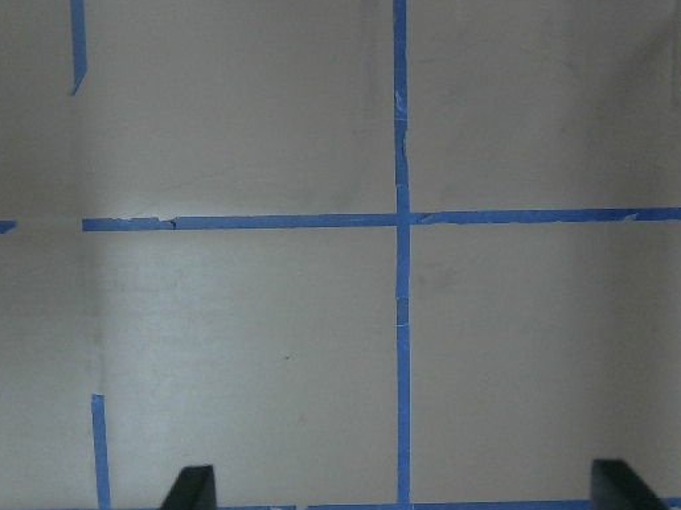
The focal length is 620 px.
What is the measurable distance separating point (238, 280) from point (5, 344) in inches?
7.60

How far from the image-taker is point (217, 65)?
0.468m

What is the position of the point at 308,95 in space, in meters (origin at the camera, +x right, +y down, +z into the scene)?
(-0.024, -0.122, 0.470)

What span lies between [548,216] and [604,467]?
364mm

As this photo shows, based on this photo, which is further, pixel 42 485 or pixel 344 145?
pixel 42 485

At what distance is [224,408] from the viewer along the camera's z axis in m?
0.498

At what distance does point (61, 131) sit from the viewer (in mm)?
475

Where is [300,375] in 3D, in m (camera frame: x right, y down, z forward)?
(-0.032, 0.097, 0.494)

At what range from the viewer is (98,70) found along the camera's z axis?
0.469 metres

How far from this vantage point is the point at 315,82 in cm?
46.8

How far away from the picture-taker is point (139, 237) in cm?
48.3

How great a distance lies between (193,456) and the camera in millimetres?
503

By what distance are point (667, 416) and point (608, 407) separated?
0.049 metres

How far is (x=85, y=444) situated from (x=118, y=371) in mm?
67

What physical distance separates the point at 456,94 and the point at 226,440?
329 millimetres

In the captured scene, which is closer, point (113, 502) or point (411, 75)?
point (411, 75)

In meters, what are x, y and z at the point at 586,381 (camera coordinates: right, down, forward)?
(0.198, 0.102, 0.491)

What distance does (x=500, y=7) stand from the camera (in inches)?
18.14

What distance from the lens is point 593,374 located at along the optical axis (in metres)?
0.491

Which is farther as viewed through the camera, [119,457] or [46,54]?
[119,457]

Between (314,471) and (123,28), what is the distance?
0.377 m
